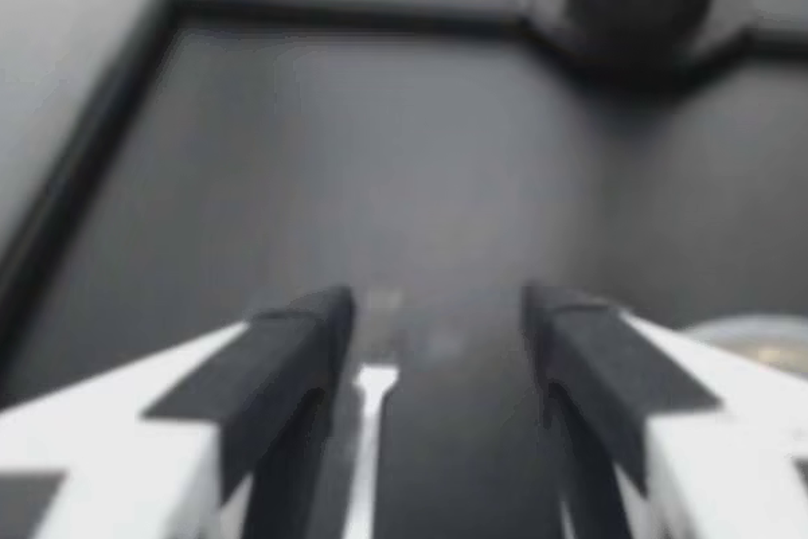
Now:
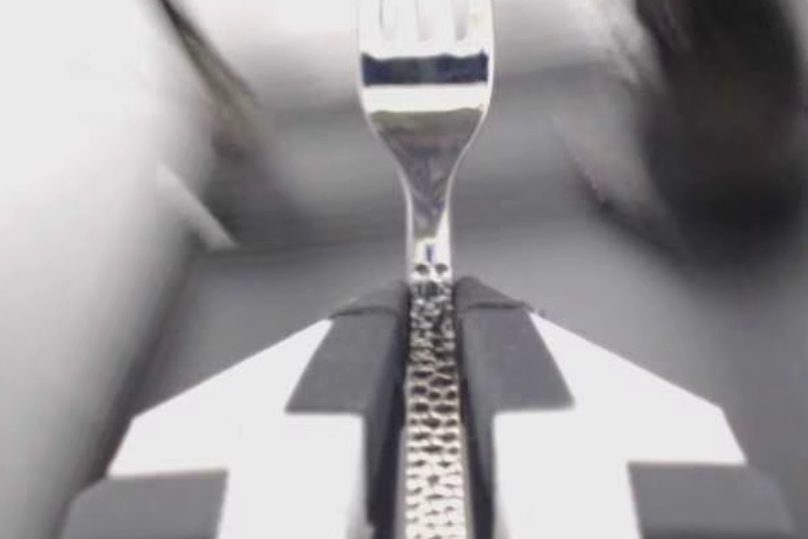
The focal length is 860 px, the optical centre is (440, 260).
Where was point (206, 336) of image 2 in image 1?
[177, 44]
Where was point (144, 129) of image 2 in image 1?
out of view
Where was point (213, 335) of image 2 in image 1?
[183, 44]
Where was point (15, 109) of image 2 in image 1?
out of view
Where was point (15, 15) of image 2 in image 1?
out of view
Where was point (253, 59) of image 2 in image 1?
out of view
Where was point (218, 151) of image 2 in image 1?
out of view
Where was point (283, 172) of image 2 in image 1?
out of view
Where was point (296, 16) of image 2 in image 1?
out of view
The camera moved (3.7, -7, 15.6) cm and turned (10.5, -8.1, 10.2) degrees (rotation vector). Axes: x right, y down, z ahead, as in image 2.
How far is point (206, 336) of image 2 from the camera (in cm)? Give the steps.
Match in image 1: (177, 44)
Lens distortion: small
With the camera's turn undone = (177, 44) rotated by (-10.5, 8.1, -10.2) degrees = (291, 246)
Shift in y = 246 − 336 = -90 px
Pixels from centre = 246 − 260 = -14 px
Depth = (focal length × move down − pixels from centre × move ahead) / shift = (860 × (-7) − (-14) × 15.6) / (-90) = (-6020 − (-218.4)) / (-90) = -5801.6 / (-90) = 64.5 cm
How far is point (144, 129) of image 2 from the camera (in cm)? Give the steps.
Match in image 1: out of view, so can't triangulate
Depth ≈ 68.7 cm
